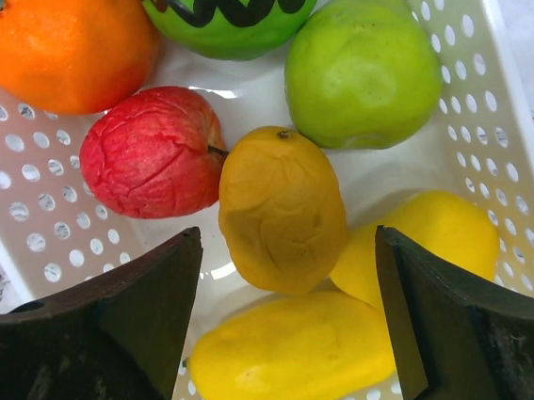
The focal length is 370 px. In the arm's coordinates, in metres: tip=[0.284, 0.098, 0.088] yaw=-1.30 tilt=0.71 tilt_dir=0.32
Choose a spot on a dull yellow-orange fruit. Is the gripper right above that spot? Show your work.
Dull yellow-orange fruit: pixel (283, 226)
Going straight down, the gripper lands at: (291, 231)
Error right in the image: about -0.002 m
Error up in the image: about 0.003 m
Image right, in the arm's axes = (cos(yaw), sin(yaw)) = (cos(-1.30), sin(-1.30)) = (0.267, -0.964)
Image up, in the arm's axes = (-sin(yaw), cos(yaw)) = (0.964, 0.267)
Move = error right * image right + error up * image up = -0.002 * (0.267, -0.964) + 0.003 * (0.964, 0.267) = (0.002, 0.003) m
New position = tip + move = (0.284, 0.098) + (0.002, 0.003) = (0.286, 0.101) m
Distance to move = sqrt(0.002^2 + 0.003^2) = 0.004 m
Lined up (within 0.02 m)? 0.004 < 0.02, so yes
